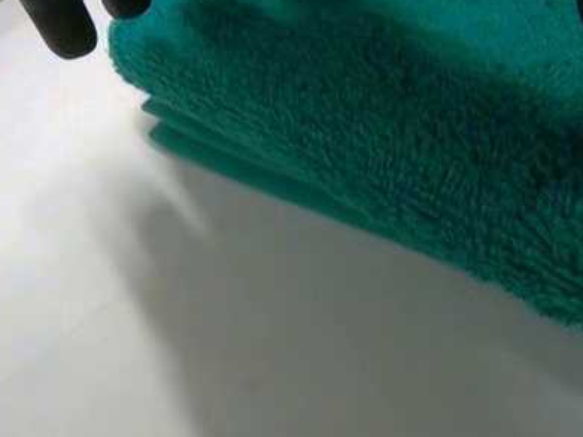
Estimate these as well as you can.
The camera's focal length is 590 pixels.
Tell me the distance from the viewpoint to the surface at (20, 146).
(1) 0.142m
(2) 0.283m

(2) 0.283m

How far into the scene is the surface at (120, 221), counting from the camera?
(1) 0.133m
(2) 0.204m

(2) 0.204m

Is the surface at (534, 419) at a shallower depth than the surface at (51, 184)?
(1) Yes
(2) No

(1) Yes

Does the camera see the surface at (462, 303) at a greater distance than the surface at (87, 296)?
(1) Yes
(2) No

(2) No

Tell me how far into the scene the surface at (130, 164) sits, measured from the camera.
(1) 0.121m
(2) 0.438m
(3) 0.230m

(3) 0.230m

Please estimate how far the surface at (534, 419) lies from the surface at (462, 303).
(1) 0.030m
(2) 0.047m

(1) 0.030m

